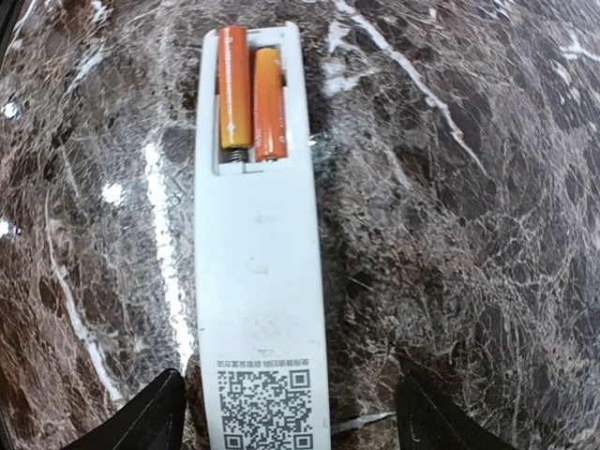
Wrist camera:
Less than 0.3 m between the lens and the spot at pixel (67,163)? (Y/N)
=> Y
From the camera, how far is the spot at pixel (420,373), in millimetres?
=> 97 mm
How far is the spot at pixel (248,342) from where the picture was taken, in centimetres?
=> 8.2 cm
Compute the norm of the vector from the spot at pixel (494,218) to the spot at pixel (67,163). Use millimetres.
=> 180 mm
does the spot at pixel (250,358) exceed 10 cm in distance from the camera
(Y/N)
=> N
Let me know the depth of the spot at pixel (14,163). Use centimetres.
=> 11.9 cm
